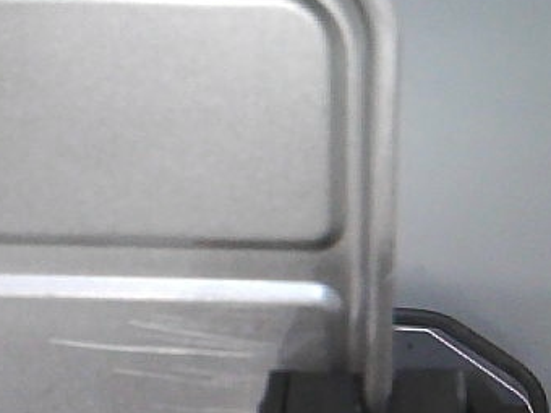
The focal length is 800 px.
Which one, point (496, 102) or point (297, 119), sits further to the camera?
point (496, 102)

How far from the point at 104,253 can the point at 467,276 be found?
101.4cm

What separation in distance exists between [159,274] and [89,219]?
14 mm

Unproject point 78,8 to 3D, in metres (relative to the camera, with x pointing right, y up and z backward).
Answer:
(-0.029, 0.029, -0.123)

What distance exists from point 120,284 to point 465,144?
0.85 meters

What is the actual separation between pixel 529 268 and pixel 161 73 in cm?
86.2

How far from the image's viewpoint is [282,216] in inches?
5.00

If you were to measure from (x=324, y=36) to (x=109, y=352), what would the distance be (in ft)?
0.20

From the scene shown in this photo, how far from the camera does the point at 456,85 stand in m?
0.98

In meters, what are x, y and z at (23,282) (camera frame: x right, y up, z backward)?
(-0.040, -0.012, -0.136)

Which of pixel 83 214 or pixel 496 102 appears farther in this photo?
pixel 496 102

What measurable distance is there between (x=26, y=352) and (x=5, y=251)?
0.055 ft

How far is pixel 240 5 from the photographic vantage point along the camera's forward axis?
118 millimetres

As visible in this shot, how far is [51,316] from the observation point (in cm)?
13.5

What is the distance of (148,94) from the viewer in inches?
4.97

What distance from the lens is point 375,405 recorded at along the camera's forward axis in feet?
0.37

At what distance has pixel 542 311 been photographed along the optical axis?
93.9 cm

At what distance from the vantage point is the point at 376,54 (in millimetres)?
117

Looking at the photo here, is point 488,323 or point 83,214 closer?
point 83,214

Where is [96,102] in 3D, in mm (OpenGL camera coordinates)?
(-27, 16, -128)

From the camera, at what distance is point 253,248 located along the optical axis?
0.13 m
